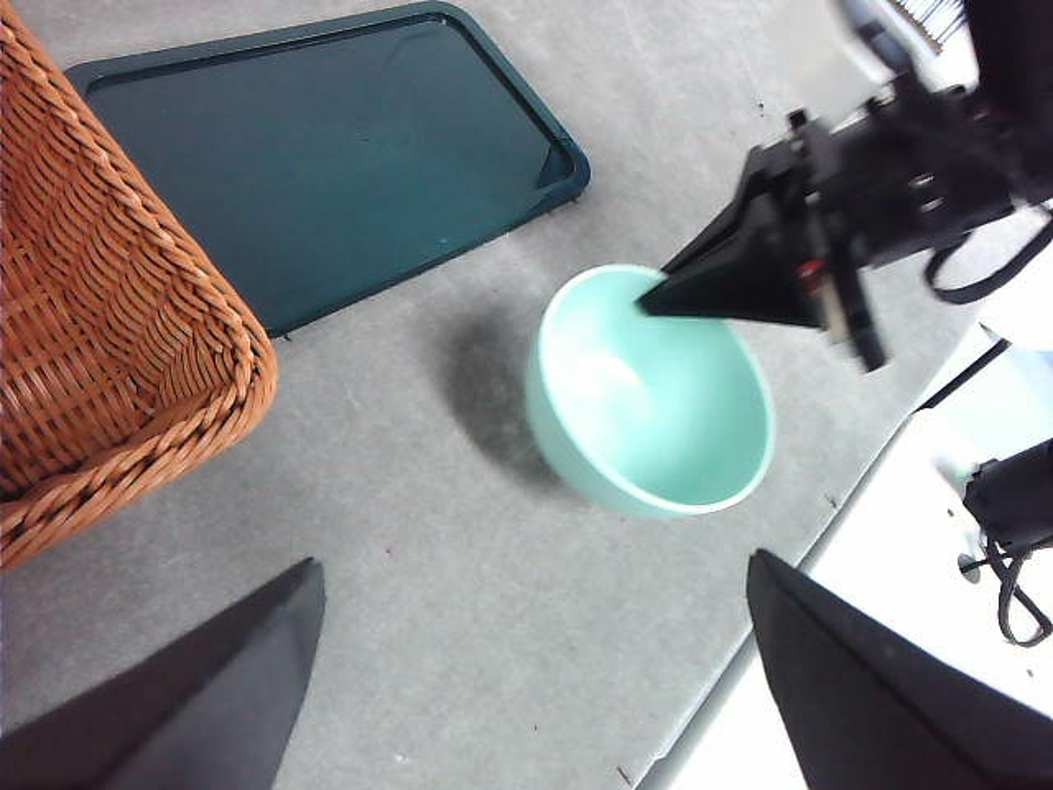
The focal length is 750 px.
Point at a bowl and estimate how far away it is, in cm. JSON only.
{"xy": [650, 395], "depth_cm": 39.4}
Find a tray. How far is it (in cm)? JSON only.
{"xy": [328, 148], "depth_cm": 40.5}
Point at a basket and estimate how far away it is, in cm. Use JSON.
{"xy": [99, 329], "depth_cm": 30.1}
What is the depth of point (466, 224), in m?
0.42
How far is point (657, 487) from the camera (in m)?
0.37
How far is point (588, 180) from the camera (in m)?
0.48
